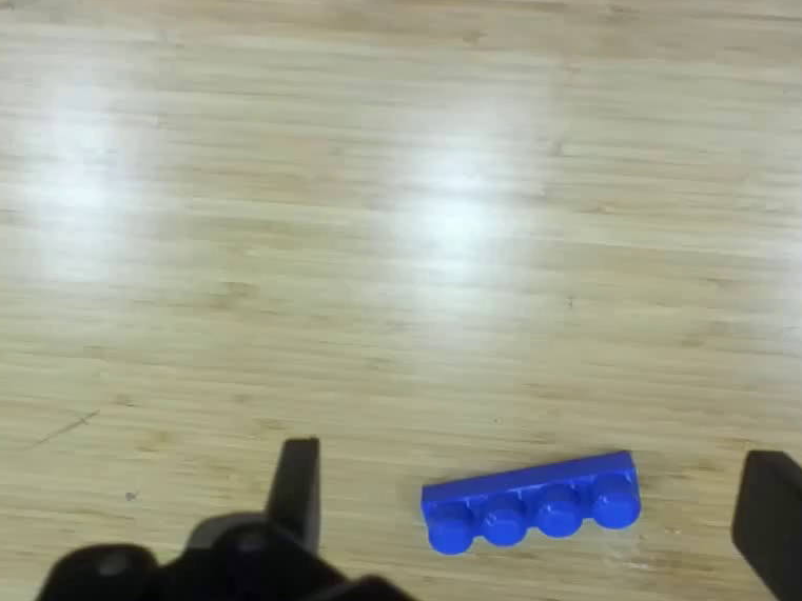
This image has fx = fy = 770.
> Not the length, the width: how wide is the blue block at 529,499, in cm?
3.7 centimetres
> The blue block at 529,499 length, in cm?
12.4 centimetres
> The blue block at 529,499 is how far from the camera, in cm?
45.3 centimetres
